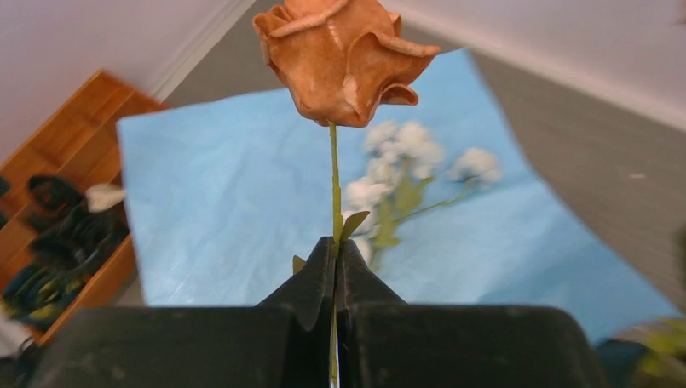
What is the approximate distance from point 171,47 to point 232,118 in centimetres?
28.4

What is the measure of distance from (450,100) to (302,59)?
0.521 meters

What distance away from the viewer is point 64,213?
19.55 inches

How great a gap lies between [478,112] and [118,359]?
23.70 inches

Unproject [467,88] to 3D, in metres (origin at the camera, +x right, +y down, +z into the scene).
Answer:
(0.199, -0.169, 0.591)

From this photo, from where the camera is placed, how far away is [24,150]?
1.837ft

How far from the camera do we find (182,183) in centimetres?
50.7

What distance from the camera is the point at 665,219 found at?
0.486 metres

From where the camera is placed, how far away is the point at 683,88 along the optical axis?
51.9 centimetres

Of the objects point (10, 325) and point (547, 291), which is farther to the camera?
point (10, 325)

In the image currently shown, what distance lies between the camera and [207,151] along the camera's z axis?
52.9cm

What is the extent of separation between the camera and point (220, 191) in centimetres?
51.3

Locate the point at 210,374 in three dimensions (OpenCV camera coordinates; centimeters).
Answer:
(-1.1, 1.5, 3.0)

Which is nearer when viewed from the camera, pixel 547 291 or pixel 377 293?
pixel 377 293

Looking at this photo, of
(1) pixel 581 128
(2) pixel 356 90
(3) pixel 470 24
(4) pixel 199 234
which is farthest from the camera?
(3) pixel 470 24

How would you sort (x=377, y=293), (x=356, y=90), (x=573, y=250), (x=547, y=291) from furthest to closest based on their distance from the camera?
(x=573, y=250) > (x=547, y=291) > (x=356, y=90) > (x=377, y=293)

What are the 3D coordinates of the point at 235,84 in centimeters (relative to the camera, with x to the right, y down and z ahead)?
(-18.4, -18.7, 63.4)

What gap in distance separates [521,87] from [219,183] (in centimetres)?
48.6

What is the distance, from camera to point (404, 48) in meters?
0.108

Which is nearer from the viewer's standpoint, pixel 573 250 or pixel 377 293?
pixel 377 293

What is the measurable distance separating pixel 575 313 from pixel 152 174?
526 millimetres

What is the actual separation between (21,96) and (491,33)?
2.378 ft

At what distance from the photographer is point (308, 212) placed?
52.5 cm
